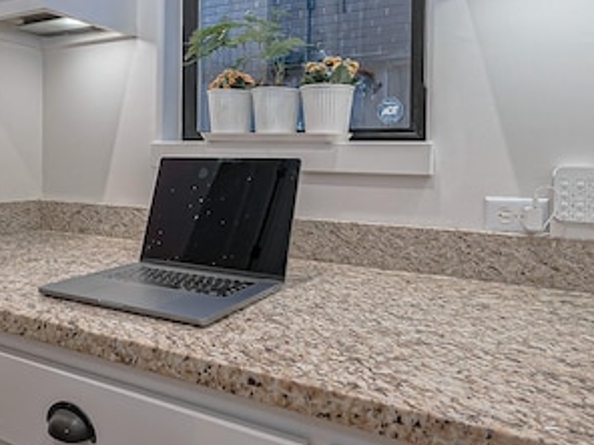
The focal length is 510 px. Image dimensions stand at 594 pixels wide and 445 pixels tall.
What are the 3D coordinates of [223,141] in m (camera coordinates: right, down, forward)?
(-0.21, -0.23, 1.40)

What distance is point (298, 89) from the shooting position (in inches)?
53.0

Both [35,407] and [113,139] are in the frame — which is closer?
[35,407]

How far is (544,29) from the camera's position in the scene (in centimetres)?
105

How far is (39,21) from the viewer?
1432mm

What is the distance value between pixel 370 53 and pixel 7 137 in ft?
3.90

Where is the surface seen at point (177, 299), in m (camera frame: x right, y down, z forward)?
(-0.21, 0.13, 0.90)

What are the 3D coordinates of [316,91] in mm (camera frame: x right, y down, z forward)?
(45, -332, 1243)

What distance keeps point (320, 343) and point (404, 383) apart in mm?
151

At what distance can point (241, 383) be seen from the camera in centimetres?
66

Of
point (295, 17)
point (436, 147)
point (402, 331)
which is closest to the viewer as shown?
point (402, 331)

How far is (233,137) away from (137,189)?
16.0 inches

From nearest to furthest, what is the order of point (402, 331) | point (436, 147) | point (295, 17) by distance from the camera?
point (402, 331) < point (436, 147) < point (295, 17)

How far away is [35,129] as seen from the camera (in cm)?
170

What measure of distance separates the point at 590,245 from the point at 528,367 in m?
0.49

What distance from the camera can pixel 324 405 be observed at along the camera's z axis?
23.9 inches

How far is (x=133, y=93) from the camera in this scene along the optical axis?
5.07 ft

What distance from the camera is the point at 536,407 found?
574 millimetres

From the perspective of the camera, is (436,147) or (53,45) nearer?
(436,147)

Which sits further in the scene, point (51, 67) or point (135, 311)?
point (51, 67)

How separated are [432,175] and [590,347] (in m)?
0.53

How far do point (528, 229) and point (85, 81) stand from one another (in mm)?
1377

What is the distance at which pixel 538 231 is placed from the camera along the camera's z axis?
3.57ft
